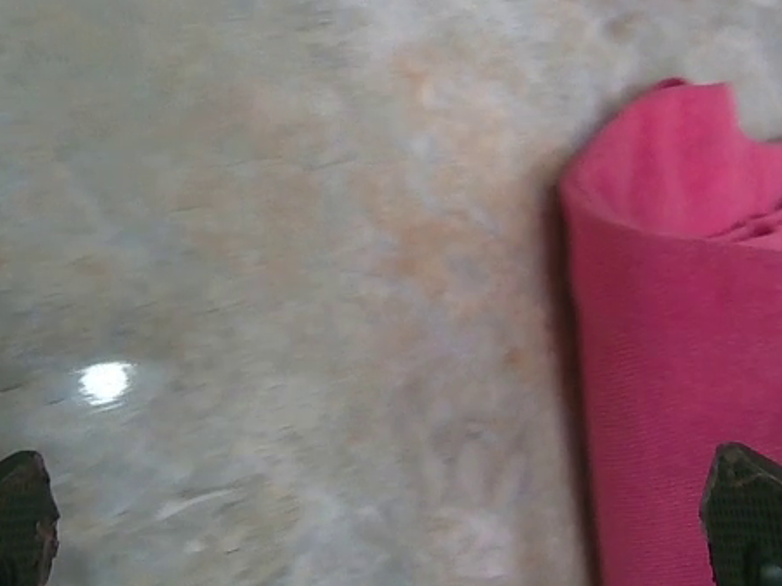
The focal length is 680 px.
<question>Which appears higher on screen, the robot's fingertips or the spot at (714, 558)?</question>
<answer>The robot's fingertips.</answer>
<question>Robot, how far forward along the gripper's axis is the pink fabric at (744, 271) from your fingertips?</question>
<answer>8.4 centimetres.</answer>
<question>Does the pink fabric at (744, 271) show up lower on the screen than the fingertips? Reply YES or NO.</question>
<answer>NO.</answer>
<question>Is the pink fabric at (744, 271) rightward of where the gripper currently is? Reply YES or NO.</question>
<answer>YES.</answer>
